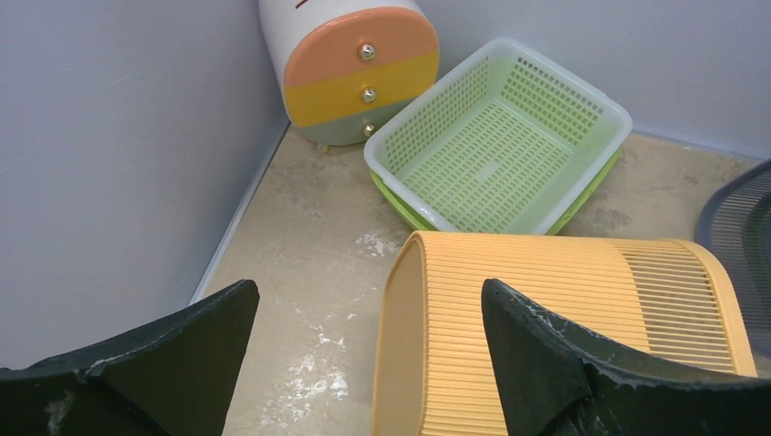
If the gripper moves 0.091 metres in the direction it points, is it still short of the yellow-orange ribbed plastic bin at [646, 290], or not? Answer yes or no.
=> Yes.
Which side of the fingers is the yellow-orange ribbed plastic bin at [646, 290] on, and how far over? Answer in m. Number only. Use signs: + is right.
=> 0.248
